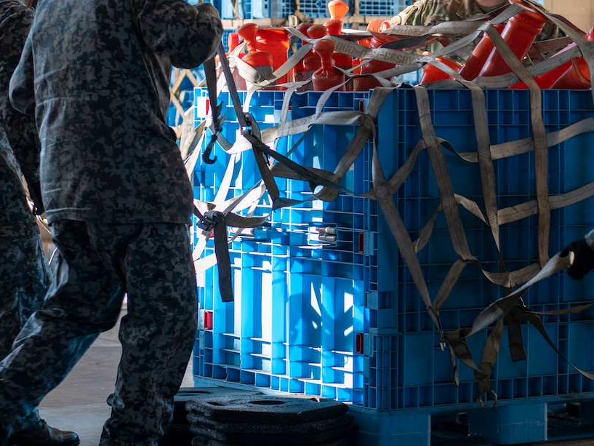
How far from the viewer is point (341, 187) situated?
18.5ft

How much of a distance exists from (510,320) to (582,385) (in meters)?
0.63

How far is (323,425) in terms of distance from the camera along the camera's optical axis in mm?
5492

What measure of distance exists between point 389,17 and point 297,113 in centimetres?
444

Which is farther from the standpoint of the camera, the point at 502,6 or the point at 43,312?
the point at 502,6

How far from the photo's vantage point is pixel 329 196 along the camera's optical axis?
5580 mm

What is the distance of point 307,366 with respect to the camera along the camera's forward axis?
19.4 ft

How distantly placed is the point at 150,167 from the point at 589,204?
1.62 meters

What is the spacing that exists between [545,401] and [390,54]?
132cm

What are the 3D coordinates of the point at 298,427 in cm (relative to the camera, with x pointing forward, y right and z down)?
(545, 1, 64)

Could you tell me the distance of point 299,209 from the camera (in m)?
5.97

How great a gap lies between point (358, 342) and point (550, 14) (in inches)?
55.3

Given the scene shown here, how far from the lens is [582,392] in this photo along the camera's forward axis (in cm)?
604

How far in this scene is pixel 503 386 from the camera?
5.88m

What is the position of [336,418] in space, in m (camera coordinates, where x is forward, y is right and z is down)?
(5.57, 0.13, 0.63)

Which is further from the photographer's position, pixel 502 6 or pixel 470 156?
pixel 502 6

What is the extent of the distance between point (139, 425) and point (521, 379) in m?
1.37

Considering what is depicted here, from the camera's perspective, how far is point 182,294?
17.6ft

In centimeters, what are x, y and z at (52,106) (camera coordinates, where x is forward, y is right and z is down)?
(544, -77, -37)

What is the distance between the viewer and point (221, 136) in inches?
250
